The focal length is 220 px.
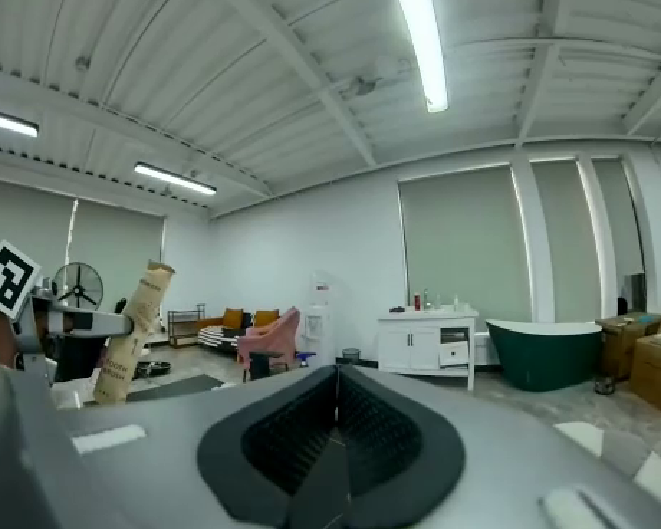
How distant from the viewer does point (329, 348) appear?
2.630 meters

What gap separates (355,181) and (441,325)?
2.197 meters

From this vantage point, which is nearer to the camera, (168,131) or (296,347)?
(168,131)

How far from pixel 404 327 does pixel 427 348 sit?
306mm

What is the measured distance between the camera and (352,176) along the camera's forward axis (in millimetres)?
3004

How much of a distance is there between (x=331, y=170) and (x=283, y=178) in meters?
0.807

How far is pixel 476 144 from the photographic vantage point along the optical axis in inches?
78.94

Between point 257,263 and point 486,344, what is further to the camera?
point 257,263

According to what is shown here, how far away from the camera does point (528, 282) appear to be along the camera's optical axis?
1.924m

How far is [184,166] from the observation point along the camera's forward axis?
7.648ft

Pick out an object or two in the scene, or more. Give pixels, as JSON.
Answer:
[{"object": "packet", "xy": [119, 367]}]

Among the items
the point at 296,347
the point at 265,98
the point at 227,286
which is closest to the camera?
the point at 265,98

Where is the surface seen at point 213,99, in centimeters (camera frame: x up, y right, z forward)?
(150.2, -109.0, 157.9)

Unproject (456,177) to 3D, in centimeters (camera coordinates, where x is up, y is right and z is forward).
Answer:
(110.2, 158.1, 238.6)

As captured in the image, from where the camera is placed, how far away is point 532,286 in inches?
73.80

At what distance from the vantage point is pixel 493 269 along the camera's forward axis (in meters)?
2.120

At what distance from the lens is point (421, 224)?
100.15 inches

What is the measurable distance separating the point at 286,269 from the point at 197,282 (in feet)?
6.929
